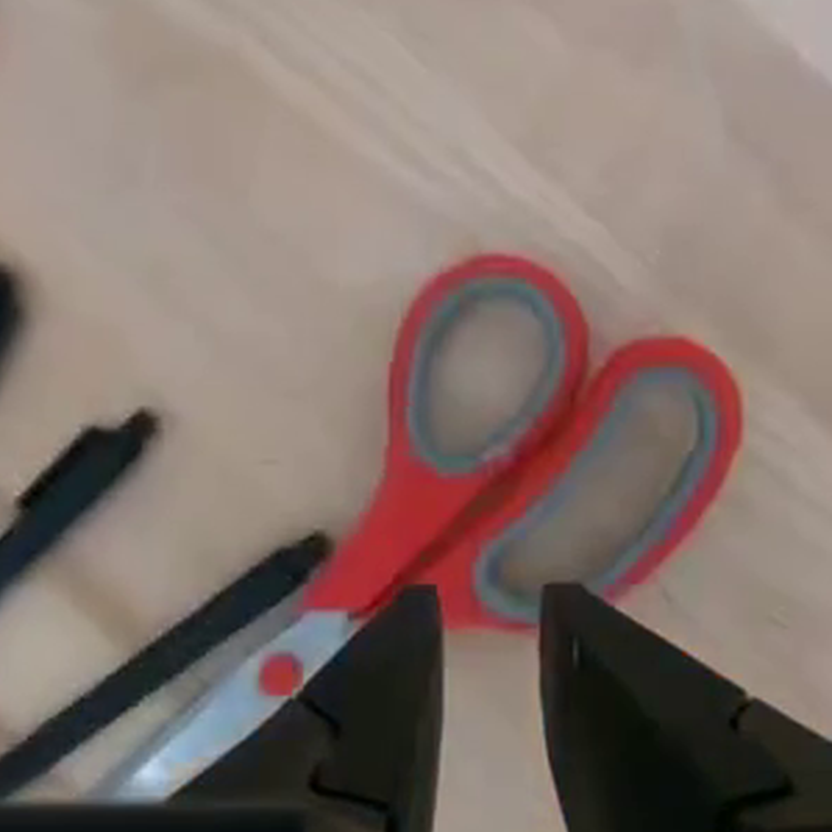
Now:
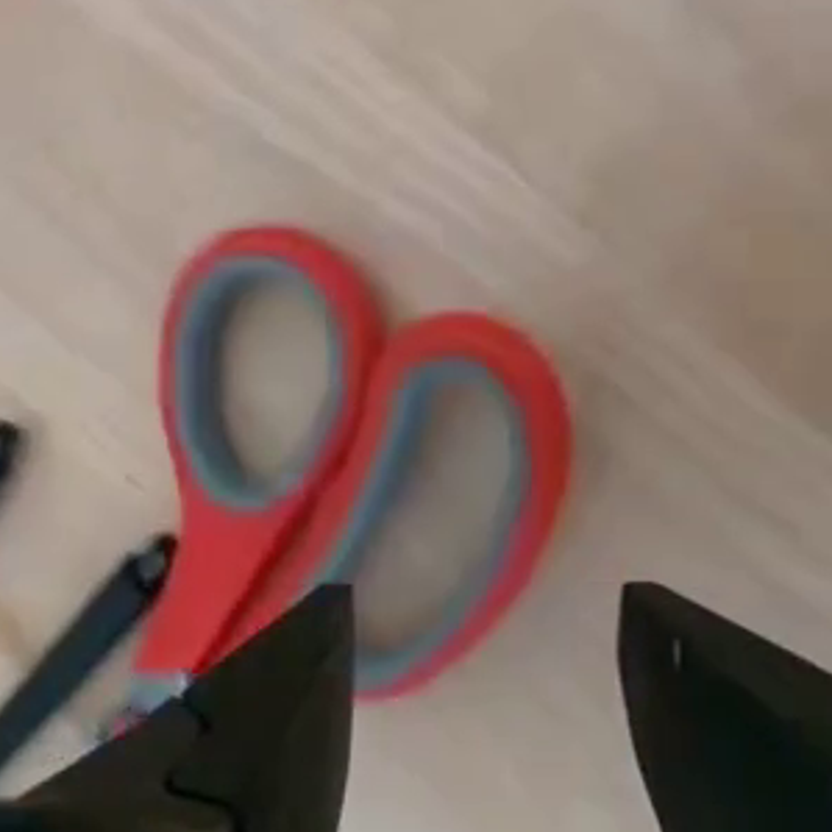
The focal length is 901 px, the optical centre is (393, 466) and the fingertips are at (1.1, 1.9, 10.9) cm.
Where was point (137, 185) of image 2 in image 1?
[309, 229]
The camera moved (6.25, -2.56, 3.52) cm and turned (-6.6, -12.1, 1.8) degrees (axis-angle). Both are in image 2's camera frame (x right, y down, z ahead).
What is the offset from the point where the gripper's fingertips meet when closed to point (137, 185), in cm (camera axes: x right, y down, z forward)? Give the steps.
Same point in image 1: (309, 229)
Lens distortion: small
With the camera's turn undone = (309, 229) rotated by (6.6, 12.1, -1.8) degrees = (491, 113)
Shift in x = 491 - 137 = 354 px
Pixels from centre = 491 - 393 = 98 px
Depth = (focal length * move right - pixels from centre * move ahead) / shift = (901 * 6.25 - 98 * 3.52) / 354 = (5631.25 - 344.96) / 354 = 5286.29 / 354 = 14.9 cm
Right of the camera = (x - centre x) * depth / focal length = (137 - 393) * 14.9 / 901 = -4.2 cm
Down from the camera = (y - centre y) * depth / focal length = (185 - 466) * 14.9 / 901 = -4.6 cm
Offset = (right, down, depth) - fingertips = (-4.2, -4.6, 14.9) - (1.1, 1.9, 10.9) = (-5.3, -6.5, 4.0) cm
Between the fingers? no
